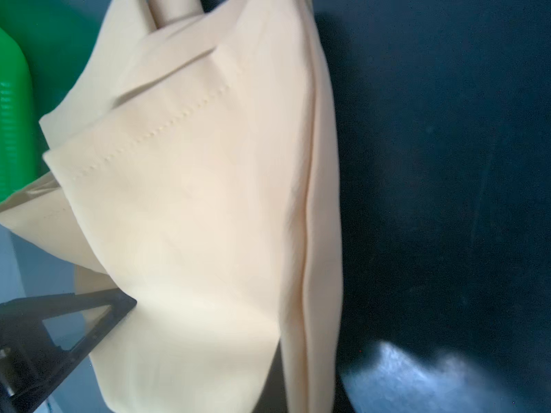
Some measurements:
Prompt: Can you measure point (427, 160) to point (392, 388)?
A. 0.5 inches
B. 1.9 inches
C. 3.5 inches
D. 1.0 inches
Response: C

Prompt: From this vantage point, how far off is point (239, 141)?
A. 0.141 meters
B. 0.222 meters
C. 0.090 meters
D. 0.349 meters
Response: C

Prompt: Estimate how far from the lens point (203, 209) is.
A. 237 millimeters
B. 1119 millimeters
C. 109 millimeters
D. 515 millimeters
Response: C

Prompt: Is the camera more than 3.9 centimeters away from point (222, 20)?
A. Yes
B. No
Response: A

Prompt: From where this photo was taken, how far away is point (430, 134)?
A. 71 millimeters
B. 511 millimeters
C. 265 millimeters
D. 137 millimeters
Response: A

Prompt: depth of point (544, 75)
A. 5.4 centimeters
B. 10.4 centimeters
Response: A

